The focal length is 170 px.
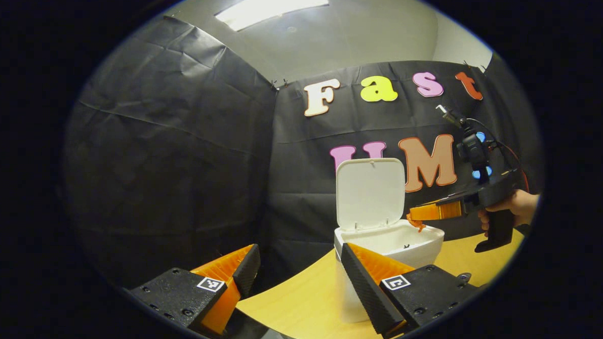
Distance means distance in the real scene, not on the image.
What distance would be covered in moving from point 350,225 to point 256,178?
58.9cm

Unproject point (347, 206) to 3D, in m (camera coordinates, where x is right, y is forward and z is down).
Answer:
(0.114, 0.379, 0.106)

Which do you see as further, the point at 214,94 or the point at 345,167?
the point at 214,94

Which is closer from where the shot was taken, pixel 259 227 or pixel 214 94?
pixel 214 94

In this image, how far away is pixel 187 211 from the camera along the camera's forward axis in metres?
0.401

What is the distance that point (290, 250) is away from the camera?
0.955 m

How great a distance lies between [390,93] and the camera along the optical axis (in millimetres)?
747

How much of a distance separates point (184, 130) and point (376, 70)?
113.9cm

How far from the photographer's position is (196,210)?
17.29 inches

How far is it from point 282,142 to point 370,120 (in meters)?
0.571

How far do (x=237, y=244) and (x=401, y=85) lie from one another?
1329mm

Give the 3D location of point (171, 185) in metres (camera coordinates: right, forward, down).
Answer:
(-0.383, 0.358, 0.053)

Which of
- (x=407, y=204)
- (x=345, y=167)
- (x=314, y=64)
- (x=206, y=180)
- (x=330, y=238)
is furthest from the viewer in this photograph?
(x=314, y=64)

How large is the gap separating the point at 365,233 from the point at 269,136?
85.1 centimetres

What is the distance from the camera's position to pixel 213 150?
54.0cm

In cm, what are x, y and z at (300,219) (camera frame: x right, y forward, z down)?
(-0.6, 94.1, 34.8)

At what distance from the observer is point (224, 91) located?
570mm

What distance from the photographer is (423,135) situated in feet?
2.134

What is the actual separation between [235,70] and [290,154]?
26.03 inches

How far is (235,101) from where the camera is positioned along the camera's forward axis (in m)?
0.655

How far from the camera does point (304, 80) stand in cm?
102.4

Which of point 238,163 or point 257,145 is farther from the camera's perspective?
point 257,145

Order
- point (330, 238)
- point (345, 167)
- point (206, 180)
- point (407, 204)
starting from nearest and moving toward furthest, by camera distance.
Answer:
1. point (345, 167)
2. point (206, 180)
3. point (407, 204)
4. point (330, 238)
